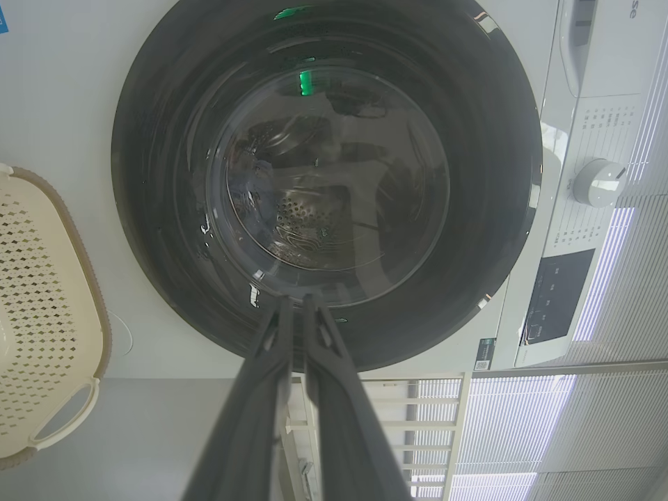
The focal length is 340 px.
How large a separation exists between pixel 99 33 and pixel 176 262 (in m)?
0.259

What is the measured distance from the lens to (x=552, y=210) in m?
0.416

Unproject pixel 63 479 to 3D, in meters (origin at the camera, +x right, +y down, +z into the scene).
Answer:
(-0.428, 0.365, 0.491)

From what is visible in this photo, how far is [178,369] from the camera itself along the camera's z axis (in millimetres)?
532

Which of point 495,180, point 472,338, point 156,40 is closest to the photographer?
point 156,40

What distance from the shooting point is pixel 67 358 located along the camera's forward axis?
41.7 cm

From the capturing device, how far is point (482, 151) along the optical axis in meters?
0.356

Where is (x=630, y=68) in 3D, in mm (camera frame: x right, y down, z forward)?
(307, -189, 352)

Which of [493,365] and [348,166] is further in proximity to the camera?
[493,365]

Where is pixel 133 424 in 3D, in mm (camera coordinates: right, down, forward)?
(-428, 374, 687)

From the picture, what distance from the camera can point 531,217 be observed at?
37.7 centimetres

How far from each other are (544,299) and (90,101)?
0.617m

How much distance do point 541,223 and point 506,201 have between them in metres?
0.090

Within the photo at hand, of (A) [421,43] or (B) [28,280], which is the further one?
(B) [28,280]

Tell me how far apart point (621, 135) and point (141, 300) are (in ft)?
2.084

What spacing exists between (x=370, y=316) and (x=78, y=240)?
1.266 ft

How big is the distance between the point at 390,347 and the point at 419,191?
0.202 meters

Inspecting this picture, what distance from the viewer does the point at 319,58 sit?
1.122 ft

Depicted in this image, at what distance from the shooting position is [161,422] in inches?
31.39

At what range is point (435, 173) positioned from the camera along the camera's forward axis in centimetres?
39.7

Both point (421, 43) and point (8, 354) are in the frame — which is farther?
point (8, 354)

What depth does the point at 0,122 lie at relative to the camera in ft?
1.165

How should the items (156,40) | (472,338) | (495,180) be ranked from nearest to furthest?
(156,40)
(495,180)
(472,338)
